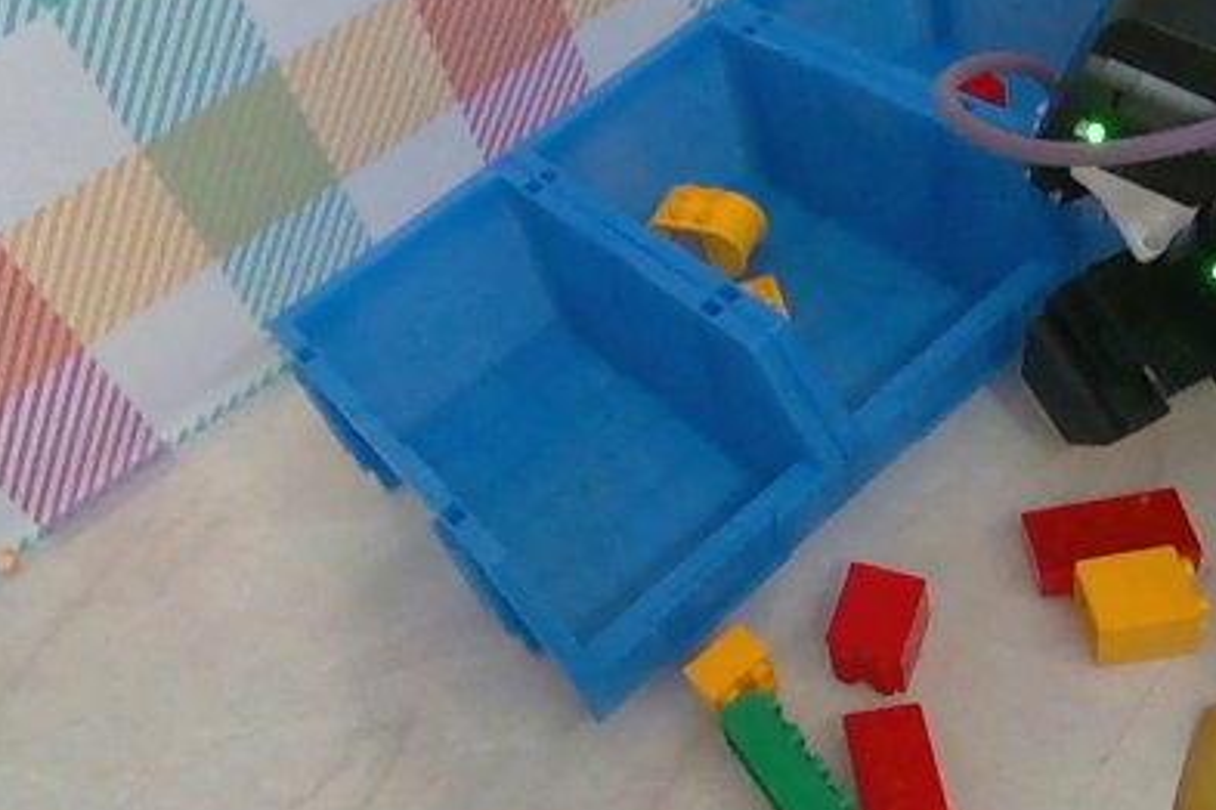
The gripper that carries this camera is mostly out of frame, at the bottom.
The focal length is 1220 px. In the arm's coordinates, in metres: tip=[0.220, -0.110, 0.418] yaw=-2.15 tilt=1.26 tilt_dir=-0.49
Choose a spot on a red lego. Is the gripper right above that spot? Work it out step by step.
Red lego: at (874, 638)
Going straight down, the gripper lands: below the image
Offset right in the image ≈ 0.029 m
Offset up in the image ≈ 0.216 m
Image right, in the arm's axes = (cos(yaw), sin(yaw)) = (cos(-2.15), sin(-2.15)) = (-0.547, -0.837)
Image up, in the arm's axes = (-sin(yaw), cos(yaw)) = (0.837, -0.547)
Move = offset right × image right + offset up × image up = 0.029 × (-0.547, -0.837) + 0.216 × (0.837, -0.547) = (0.165, -0.142) m
New position = tip + move = (0.220, -0.110) + (0.165, -0.142) = (0.385, -0.252) m
Length of the move = √(0.165² + (-0.142)²) = 0.218 m
Lined up (within 0.02 m)? 0.218 ≥ 0.02, so no
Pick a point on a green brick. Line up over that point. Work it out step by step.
Green brick: at (765, 740)
Going straight down, the gripper lands: below the image
Offset right in the image ≈ -0.020 m
Offset up in the image ≈ 0.180 m
Image right, in the arm's axes = (cos(yaw), sin(yaw)) = (cos(-2.15), sin(-2.15)) = (-0.547, -0.837)
Image up, in the arm's axes = (-sin(yaw), cos(yaw)) = (0.837, -0.547)
Move = offset right × image right + offset up × image up = -0.020 × (-0.547, -0.837) + 0.180 × (0.837, -0.547) = (0.162, -0.082) m
New position = tip + move = (0.220, -0.110) + (0.162, -0.082) = (0.382, -0.192) m
Length of the move = √(0.162² + (-0.082)²) = 0.182 m
Lined up to begin with (within 0.02 m)? 0.182 ≥ 0.02, so no
